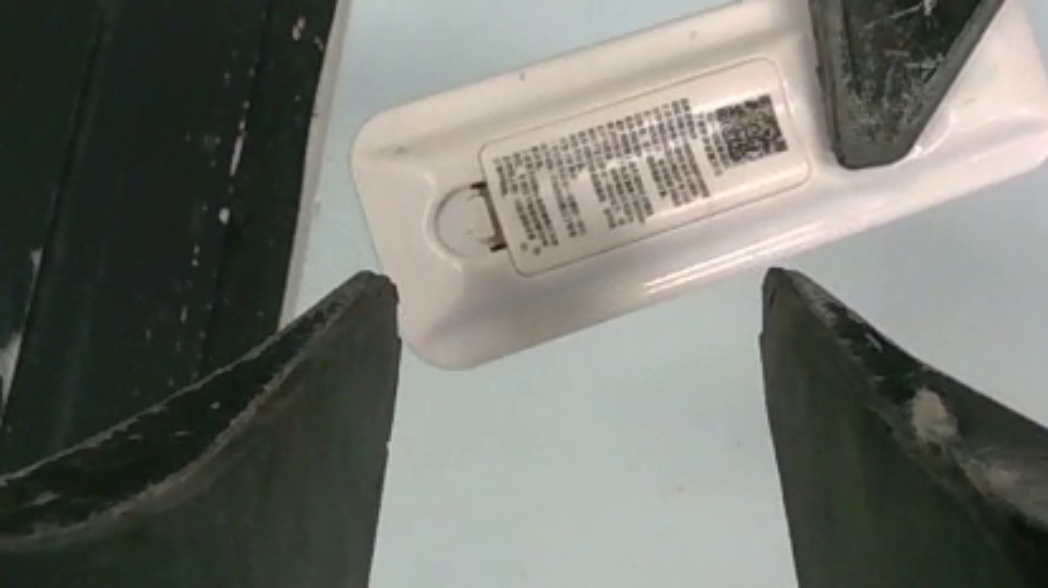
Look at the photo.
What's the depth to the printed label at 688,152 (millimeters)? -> Roughly 191 mm.
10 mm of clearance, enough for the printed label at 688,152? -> no
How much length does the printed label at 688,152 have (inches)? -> Best guess, 2.1 in.
